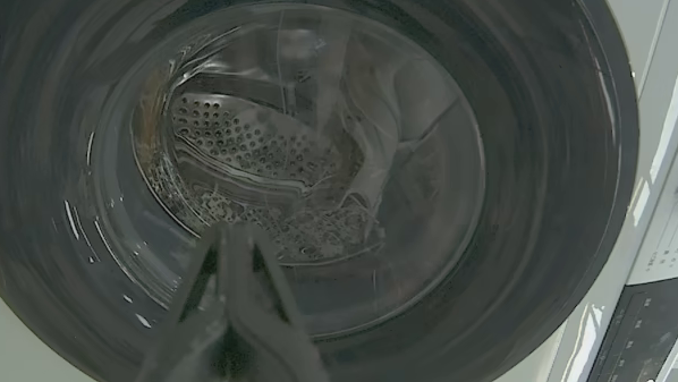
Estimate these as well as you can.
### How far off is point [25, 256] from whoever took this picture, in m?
0.397 meters

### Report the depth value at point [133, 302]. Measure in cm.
45.9 centimeters

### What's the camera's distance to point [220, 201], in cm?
46.0 centimeters

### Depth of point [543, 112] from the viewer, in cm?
38.0 centimeters

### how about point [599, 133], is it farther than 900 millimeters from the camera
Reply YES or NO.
NO

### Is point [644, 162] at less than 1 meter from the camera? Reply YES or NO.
YES

